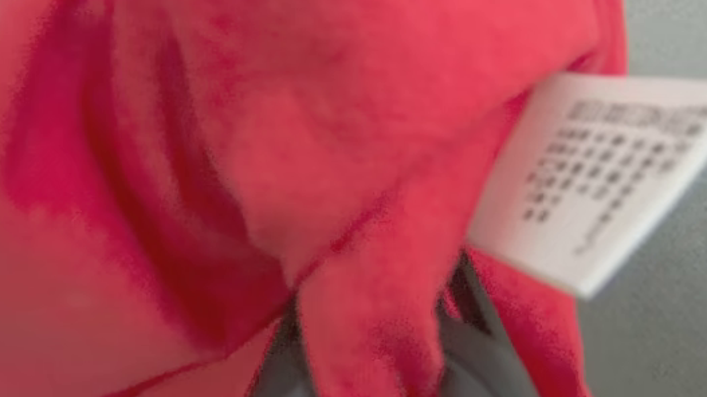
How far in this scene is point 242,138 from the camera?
0.08 m

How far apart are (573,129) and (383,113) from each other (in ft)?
0.08

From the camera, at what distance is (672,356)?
37.3 cm

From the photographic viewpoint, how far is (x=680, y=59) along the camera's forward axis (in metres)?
0.39

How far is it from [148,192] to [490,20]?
5.0 cm

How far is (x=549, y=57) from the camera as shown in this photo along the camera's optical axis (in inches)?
3.37

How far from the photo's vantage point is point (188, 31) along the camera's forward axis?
0.08m

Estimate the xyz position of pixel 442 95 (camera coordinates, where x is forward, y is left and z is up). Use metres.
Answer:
(0.077, -0.011, 0.012)

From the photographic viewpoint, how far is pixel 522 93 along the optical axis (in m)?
0.09

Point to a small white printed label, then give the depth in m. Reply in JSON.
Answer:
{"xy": [605, 179], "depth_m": 0.072}

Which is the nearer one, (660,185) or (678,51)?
(660,185)

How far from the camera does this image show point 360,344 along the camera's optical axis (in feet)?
0.25

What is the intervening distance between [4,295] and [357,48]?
0.189ft

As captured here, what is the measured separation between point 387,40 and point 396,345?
0.117 feet

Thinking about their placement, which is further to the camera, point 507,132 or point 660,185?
point 507,132

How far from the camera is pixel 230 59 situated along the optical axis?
0.253 ft

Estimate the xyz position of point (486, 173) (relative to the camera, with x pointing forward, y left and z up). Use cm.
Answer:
(8.9, -1.8, 0.3)
